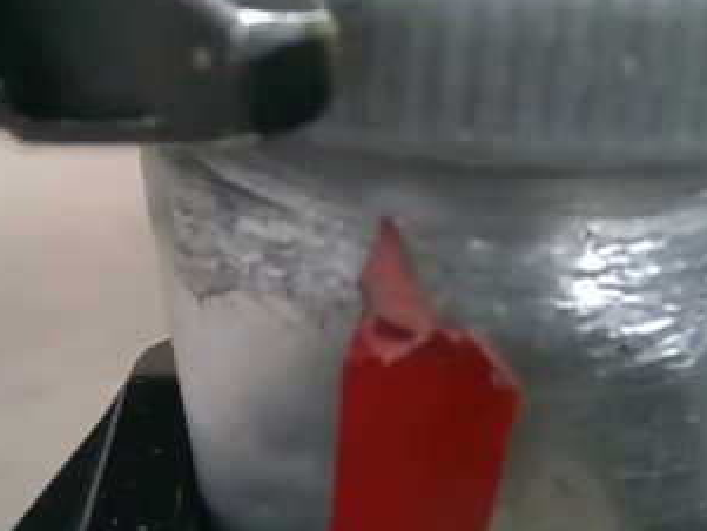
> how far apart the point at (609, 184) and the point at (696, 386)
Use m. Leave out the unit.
0.014
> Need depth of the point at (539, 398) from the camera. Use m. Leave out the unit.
0.053
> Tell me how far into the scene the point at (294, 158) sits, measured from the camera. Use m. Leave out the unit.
0.053
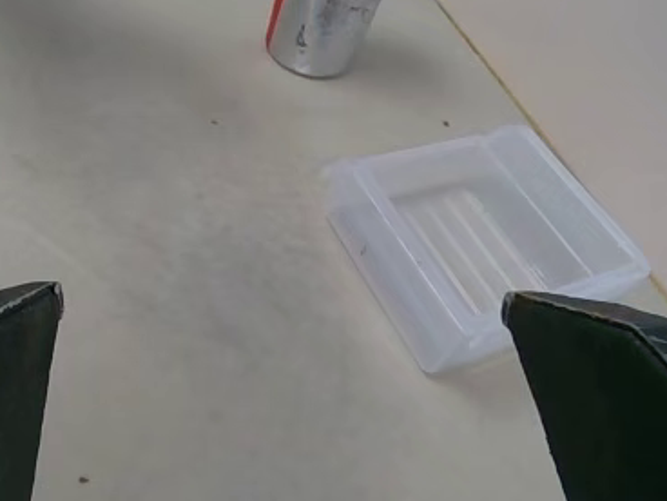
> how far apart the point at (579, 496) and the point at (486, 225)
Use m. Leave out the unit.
0.279
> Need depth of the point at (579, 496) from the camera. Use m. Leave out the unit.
0.091
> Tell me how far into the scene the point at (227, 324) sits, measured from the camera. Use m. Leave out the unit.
0.288
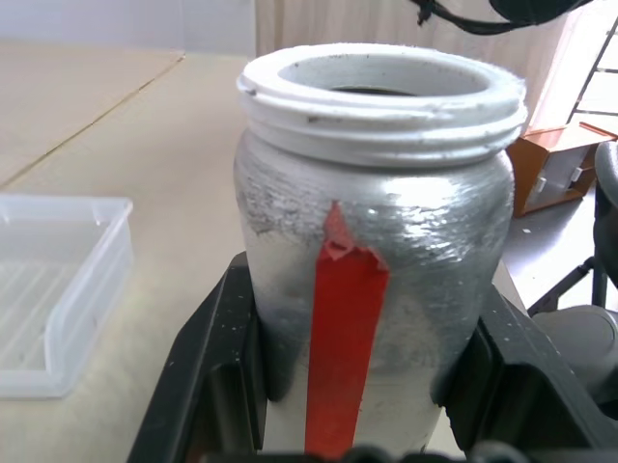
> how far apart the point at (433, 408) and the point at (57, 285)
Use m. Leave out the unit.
0.223
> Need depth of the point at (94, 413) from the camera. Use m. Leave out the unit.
0.164
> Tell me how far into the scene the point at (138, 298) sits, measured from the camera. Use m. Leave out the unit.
0.218
